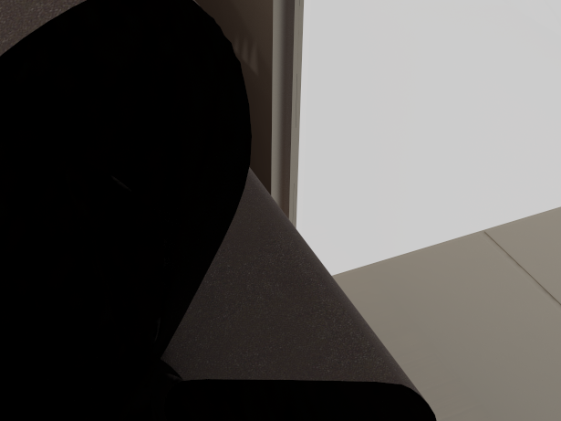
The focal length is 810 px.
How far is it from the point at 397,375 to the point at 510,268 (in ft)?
0.97

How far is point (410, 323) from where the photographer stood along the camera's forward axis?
55.1 inches

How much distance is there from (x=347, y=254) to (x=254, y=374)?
725 mm

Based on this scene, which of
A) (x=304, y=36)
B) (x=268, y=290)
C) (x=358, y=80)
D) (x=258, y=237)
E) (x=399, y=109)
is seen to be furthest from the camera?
(x=304, y=36)

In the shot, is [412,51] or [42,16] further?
[412,51]

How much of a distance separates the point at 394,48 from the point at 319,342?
20.4 inches

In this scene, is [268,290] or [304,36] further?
[304,36]

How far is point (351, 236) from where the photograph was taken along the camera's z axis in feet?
5.04

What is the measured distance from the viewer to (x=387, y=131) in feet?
4.30

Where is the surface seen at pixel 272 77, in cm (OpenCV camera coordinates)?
(-2, -26, 160)

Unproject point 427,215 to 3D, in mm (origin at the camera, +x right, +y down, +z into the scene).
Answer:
(228, 7, 1256)

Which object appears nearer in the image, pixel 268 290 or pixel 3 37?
pixel 3 37

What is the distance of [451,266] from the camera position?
1226 millimetres

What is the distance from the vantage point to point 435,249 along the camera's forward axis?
1259 millimetres

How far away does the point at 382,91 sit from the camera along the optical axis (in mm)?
1291

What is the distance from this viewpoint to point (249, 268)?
101 centimetres

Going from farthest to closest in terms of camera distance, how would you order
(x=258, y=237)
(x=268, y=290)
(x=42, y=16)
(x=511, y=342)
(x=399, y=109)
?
(x=399, y=109)
(x=511, y=342)
(x=258, y=237)
(x=268, y=290)
(x=42, y=16)

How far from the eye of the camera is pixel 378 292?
4.88 ft

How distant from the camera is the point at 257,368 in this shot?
2.88 ft

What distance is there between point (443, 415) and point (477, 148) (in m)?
0.51

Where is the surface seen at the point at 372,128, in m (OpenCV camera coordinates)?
(0.15, -0.14, 1.35)

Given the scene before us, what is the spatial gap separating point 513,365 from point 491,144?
318 millimetres

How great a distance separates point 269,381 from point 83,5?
701 mm
